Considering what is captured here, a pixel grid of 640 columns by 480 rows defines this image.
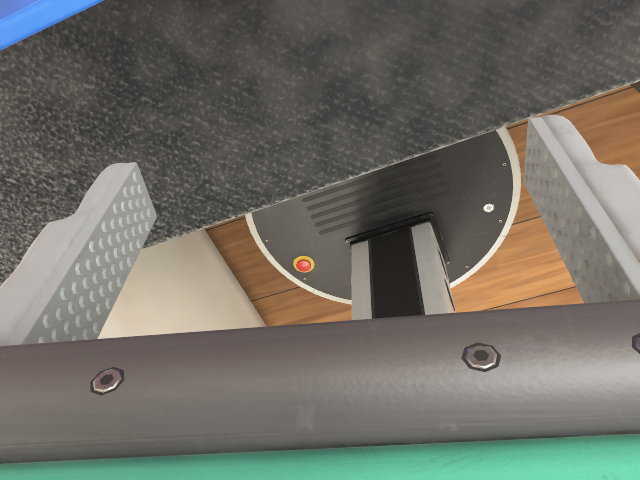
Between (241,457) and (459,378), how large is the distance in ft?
0.092

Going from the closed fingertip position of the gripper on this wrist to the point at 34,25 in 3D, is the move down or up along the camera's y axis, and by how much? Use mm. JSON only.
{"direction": "up", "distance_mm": 95}

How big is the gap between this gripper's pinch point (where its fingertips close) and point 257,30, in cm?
35.7

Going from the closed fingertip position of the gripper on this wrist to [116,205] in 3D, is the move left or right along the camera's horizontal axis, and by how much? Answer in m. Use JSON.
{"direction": "left", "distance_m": 0.056}

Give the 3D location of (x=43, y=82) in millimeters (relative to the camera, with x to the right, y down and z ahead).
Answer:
(-254, -145, 513)

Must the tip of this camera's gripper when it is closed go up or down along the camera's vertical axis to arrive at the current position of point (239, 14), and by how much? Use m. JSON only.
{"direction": "up", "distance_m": 0.170}

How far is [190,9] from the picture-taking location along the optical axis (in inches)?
18.52

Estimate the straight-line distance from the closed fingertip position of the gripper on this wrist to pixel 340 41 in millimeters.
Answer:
351

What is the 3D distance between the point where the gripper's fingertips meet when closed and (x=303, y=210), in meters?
1.015

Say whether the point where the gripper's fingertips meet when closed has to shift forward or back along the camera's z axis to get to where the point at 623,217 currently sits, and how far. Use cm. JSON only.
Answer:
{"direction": "back", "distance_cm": 5.4}

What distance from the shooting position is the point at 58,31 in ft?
1.593

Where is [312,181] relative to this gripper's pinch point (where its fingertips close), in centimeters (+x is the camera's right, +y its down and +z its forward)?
(-1.0, -3.9, 39.9)

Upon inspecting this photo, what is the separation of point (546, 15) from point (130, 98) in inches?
14.65

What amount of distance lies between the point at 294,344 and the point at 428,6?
446 mm

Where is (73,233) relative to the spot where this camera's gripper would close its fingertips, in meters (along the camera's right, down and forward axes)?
(-0.062, 0.019, -0.029)

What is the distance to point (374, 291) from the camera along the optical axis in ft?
3.447

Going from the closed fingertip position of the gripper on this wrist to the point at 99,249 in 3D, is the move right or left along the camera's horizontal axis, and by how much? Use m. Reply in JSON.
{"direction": "left", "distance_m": 0.057}

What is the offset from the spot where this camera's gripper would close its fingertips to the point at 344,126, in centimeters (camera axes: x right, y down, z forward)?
(2.0, -8.7, 36.3)

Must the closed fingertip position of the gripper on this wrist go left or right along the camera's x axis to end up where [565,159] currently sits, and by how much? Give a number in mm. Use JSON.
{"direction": "right", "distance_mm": 55}

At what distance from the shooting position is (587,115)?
1.311m
